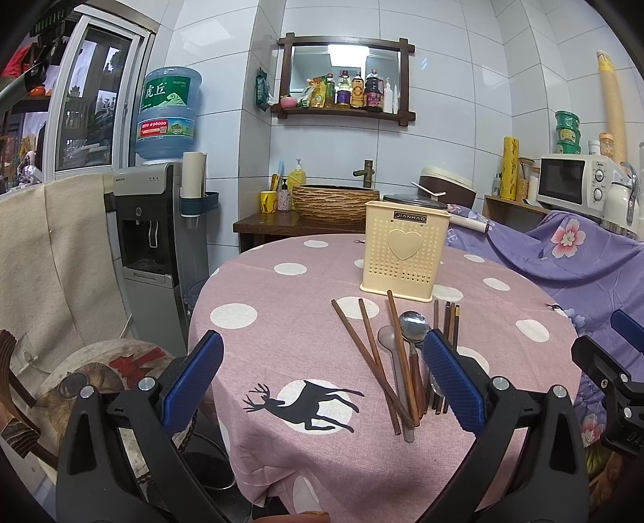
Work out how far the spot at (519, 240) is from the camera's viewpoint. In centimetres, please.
75.9 cm
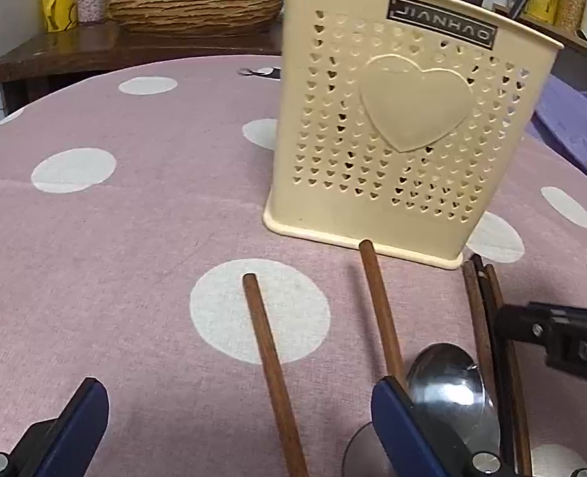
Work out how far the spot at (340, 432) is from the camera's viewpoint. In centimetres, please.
15.3 cm
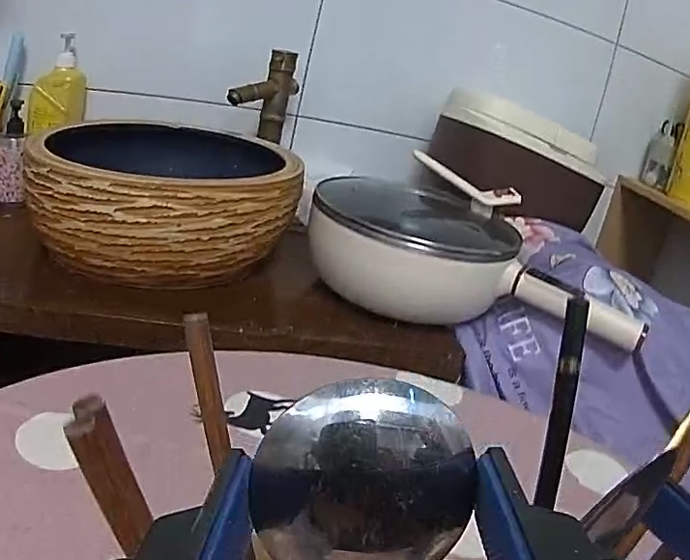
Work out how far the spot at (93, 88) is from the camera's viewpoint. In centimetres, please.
94.7 cm
